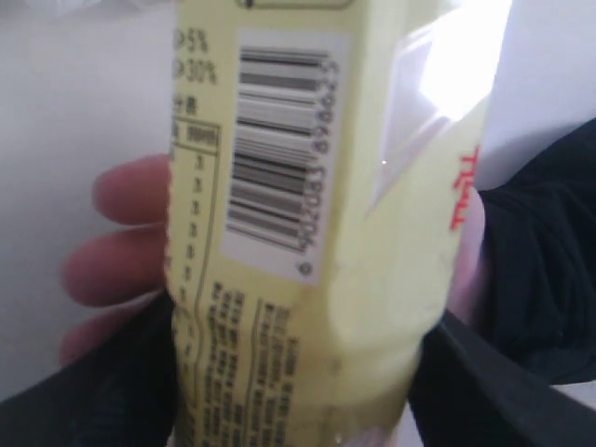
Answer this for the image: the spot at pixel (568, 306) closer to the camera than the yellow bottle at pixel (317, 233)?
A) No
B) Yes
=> A
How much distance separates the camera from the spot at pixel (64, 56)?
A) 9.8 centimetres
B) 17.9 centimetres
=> B
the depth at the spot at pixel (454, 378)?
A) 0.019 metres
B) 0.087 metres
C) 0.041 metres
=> B
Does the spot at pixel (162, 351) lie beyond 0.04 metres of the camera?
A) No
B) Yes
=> B
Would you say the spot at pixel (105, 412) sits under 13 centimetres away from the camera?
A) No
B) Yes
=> B
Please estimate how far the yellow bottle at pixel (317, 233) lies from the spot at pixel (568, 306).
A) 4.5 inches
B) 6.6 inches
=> B
